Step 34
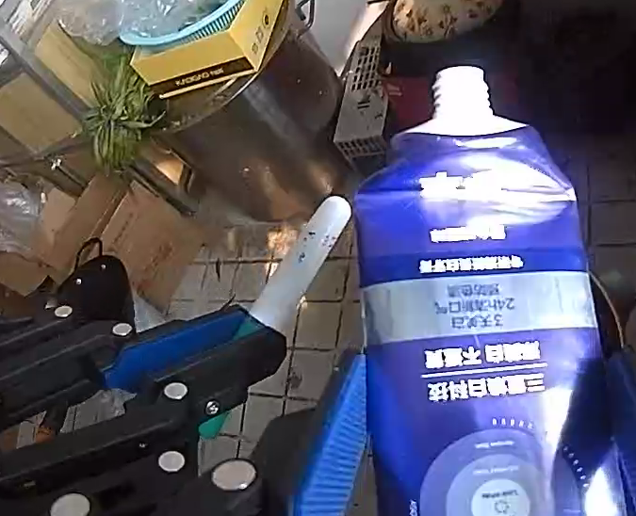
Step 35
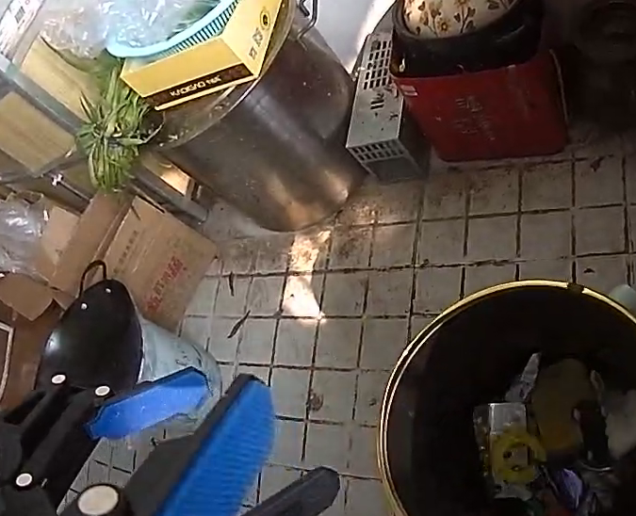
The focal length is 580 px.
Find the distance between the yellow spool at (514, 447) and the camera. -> Close to 565mm.
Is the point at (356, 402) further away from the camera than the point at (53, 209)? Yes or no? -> no
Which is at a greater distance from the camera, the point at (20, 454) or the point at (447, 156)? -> That would be the point at (447, 156).
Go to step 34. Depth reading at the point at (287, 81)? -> I'd say 1091mm.
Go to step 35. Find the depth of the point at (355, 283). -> Looks like 1149mm.
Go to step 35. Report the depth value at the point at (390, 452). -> Around 460mm.
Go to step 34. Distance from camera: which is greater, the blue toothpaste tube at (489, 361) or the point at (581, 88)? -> It would be the point at (581, 88).
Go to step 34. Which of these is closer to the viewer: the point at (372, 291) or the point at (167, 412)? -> Closer: the point at (372, 291)
